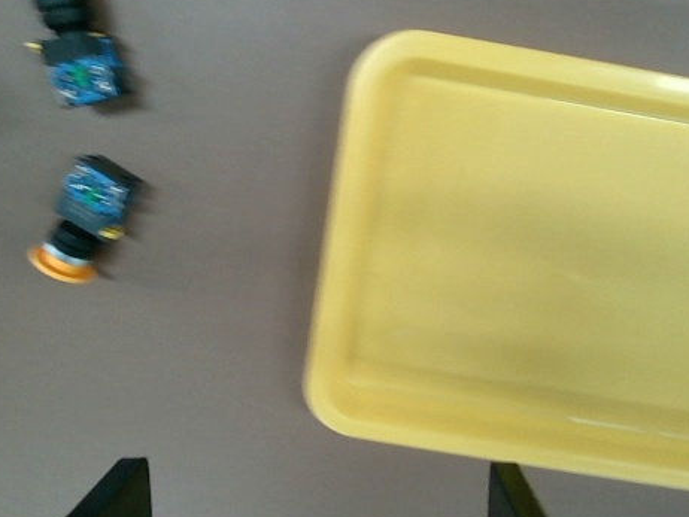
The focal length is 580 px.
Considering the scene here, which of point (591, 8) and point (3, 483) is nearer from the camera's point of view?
point (591, 8)

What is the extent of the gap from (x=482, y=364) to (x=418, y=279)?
79mm

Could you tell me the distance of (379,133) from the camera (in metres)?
0.351

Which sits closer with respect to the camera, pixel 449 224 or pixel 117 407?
pixel 449 224

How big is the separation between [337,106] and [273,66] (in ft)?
0.150

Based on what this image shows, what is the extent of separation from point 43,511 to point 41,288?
0.199 m

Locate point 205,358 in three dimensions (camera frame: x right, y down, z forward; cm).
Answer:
(-10.1, 7.2, 42.0)

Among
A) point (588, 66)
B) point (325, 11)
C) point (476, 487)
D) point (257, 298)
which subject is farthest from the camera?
point (476, 487)

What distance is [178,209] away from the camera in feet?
1.272

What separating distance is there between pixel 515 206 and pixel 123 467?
0.291 m

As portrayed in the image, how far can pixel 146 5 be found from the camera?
1.147 ft

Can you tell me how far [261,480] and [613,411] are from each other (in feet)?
0.886

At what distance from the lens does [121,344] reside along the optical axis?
0.422 meters

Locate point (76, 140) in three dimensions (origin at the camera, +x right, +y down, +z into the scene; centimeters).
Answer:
(-17.3, -7.6, 37.9)

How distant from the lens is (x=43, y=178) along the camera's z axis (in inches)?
15.29

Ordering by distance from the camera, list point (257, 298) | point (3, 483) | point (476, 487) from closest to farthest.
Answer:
point (257, 298) < point (476, 487) < point (3, 483)

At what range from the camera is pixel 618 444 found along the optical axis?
1.332ft

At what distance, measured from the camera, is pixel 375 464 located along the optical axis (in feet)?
1.432

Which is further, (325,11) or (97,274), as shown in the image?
(97,274)

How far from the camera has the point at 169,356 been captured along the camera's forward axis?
1.385 feet

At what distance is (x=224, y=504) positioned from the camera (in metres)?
0.459

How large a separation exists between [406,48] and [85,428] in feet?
1.192

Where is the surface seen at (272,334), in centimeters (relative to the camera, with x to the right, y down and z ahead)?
(-5.1, 5.4, 41.0)
